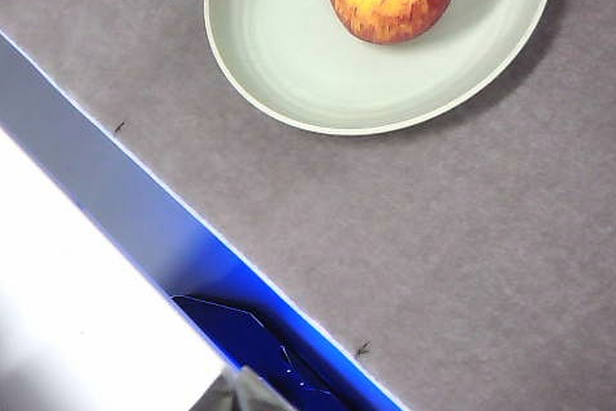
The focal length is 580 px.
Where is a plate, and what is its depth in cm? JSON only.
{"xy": [282, 47], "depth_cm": 37.5}
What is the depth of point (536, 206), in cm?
31.5
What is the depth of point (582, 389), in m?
0.29
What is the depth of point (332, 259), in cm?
34.0
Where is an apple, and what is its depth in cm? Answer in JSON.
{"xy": [386, 3], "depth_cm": 30.5}
